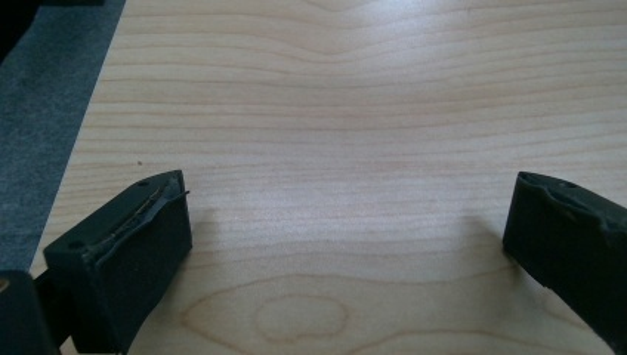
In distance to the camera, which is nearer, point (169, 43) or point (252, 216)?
point (252, 216)

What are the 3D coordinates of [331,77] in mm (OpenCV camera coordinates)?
(7, -41, 130)

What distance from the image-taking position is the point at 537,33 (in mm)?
140

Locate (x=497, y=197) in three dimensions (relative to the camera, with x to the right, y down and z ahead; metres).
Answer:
(0.062, 0.007, 0.107)

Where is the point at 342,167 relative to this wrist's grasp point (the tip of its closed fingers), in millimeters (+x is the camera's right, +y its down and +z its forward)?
(0, -11, -1)

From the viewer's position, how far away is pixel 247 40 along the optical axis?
0.459 ft

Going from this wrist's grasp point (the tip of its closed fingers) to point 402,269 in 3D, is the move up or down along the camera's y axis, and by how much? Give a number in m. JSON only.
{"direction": "down", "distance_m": 0.021}

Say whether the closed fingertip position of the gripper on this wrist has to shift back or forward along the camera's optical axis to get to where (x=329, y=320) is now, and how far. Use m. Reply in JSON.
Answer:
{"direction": "back", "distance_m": 0.021}

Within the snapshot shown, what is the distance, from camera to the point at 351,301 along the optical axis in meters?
0.094

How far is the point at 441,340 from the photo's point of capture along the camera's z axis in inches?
3.52

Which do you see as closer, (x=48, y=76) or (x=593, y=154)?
(x=593, y=154)

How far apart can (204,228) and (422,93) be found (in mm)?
95

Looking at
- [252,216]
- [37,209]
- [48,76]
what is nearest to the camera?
[252,216]

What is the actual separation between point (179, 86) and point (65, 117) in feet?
3.841

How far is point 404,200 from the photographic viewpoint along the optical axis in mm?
107

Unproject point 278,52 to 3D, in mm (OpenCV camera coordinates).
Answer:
(-15, -53, 136)

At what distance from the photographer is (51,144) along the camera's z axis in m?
0.980

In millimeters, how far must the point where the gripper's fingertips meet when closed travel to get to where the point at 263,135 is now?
37

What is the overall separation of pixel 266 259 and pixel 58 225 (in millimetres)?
71

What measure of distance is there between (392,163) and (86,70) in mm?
1339

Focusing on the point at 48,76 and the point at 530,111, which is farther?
the point at 48,76

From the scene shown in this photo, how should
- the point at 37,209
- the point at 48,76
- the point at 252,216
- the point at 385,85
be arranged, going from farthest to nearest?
the point at 48,76
the point at 37,209
the point at 385,85
the point at 252,216

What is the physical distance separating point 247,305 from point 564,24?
0.175 metres

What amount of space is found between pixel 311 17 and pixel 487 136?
0.092 m

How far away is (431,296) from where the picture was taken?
3.71 inches

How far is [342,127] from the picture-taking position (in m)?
0.120

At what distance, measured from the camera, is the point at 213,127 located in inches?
4.75
